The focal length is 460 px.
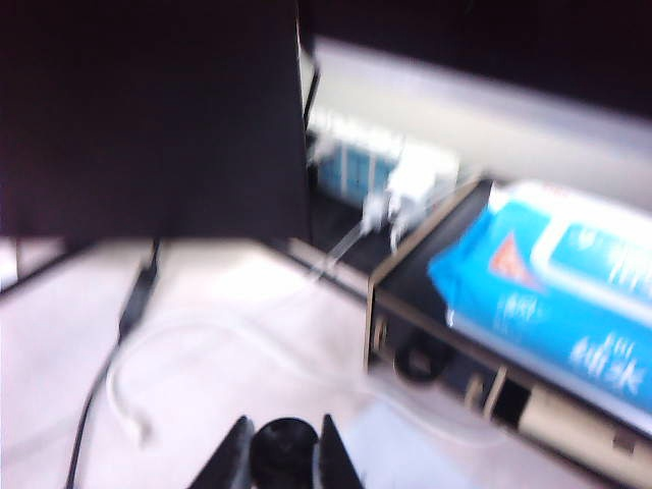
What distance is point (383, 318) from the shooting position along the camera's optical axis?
0.36 metres

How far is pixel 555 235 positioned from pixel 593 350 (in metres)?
0.08

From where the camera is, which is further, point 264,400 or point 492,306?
point 264,400

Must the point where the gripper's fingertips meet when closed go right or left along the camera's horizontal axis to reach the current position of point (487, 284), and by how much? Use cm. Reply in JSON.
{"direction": "right", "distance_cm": 10.7}

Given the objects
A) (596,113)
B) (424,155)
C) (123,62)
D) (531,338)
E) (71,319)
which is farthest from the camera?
(424,155)

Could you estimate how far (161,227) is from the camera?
48.4cm

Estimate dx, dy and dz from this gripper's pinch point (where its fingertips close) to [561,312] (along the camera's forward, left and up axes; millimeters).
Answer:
(176, -143, -3)

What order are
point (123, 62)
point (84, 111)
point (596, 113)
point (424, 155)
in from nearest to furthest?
point (596, 113) → point (123, 62) → point (84, 111) → point (424, 155)

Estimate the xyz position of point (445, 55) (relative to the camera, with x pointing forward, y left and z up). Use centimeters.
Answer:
(28.6, -7.0, 11.5)

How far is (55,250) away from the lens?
1.801 feet

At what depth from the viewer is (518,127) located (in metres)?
0.45

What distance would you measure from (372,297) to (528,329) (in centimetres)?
11.3

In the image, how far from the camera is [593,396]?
278 mm

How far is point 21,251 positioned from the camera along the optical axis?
1.803ft

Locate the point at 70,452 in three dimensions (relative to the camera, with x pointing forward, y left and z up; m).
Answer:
(0.371, 0.209, -0.168)

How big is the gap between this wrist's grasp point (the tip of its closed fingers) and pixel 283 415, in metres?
0.32

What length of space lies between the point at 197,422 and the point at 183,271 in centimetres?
18.7

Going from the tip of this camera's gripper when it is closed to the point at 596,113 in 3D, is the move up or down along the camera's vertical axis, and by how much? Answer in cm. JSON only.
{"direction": "up", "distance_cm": 10.7}

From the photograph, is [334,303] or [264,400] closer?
[264,400]

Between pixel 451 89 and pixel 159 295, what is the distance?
1.196 feet

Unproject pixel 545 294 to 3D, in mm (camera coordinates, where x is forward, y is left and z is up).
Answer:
(279, -128, -31)

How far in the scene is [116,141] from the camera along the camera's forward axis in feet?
1.34

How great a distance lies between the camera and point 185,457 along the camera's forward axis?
1.208ft

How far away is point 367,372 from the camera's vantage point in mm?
424

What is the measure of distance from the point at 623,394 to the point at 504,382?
70mm

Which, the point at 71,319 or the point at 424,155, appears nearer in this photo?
the point at 71,319

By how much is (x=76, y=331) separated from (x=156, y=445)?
160mm
